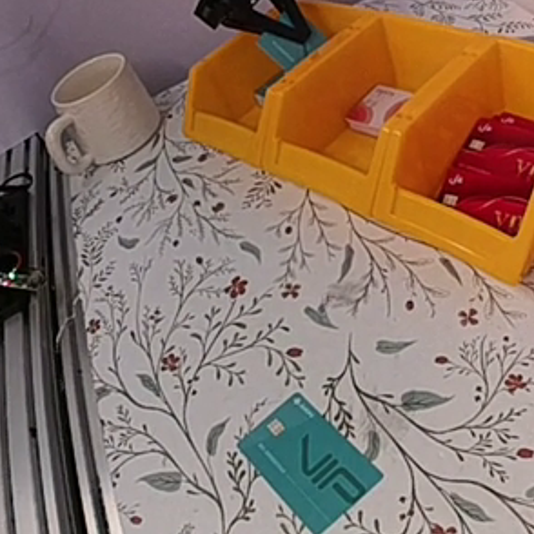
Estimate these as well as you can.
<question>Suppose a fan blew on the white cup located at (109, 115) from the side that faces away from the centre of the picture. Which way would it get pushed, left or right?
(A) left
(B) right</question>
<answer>(B)</answer>
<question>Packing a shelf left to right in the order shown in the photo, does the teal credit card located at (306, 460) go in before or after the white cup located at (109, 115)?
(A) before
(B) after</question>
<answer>(B)</answer>
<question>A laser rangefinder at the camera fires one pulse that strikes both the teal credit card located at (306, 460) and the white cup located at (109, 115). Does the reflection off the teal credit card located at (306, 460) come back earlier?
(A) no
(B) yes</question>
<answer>(B)</answer>
